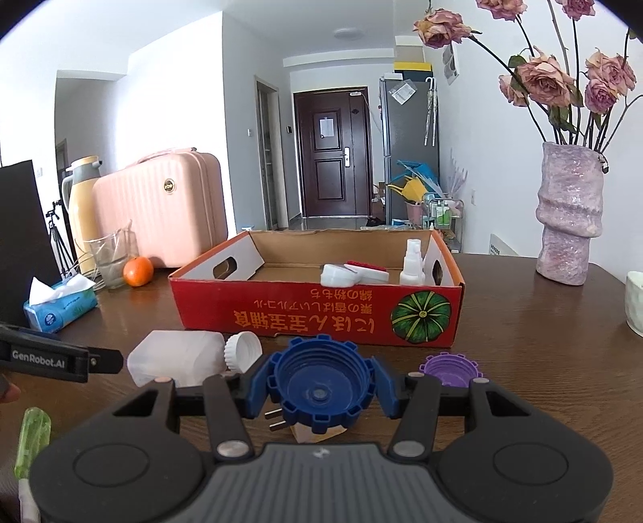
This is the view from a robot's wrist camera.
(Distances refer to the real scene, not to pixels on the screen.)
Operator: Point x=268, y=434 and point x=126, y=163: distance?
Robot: roughly 145.1 inches
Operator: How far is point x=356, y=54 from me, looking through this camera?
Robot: roughly 131.6 inches
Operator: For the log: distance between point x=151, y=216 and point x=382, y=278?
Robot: roughly 18.5 inches
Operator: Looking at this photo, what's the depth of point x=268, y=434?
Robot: roughly 8.1 inches
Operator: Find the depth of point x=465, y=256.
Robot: roughly 21.4 inches
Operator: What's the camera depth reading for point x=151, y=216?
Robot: roughly 20.3 inches
